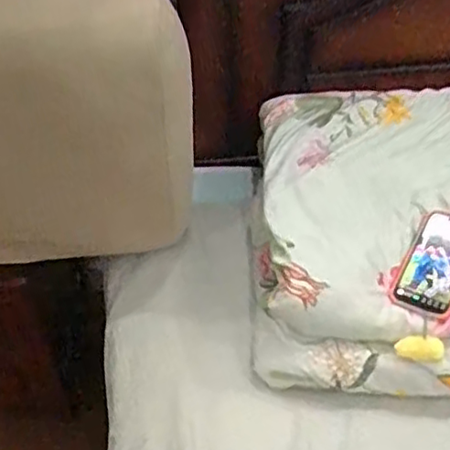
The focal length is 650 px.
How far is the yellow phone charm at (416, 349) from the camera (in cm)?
82.9
